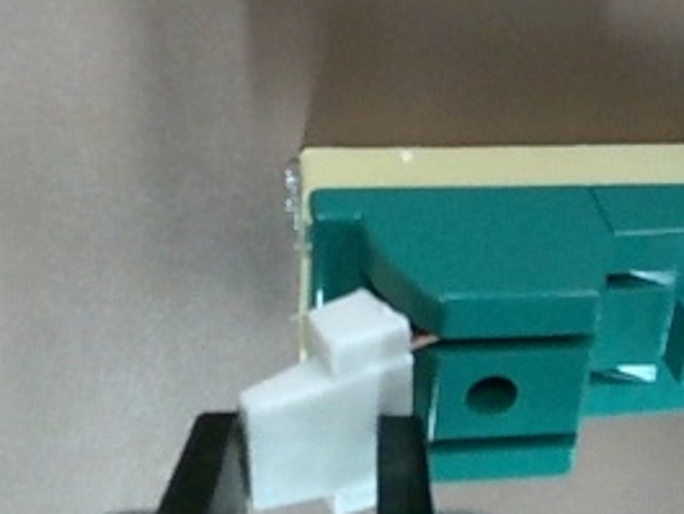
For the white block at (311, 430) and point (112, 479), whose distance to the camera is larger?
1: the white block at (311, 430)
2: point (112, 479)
2
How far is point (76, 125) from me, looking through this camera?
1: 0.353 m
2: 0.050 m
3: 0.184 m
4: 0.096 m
3
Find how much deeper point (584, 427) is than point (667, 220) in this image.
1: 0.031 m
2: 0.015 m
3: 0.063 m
3
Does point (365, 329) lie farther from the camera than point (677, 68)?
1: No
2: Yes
1
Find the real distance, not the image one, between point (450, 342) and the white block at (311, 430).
0.027 m
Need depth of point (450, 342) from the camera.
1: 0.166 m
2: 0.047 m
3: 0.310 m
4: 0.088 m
1
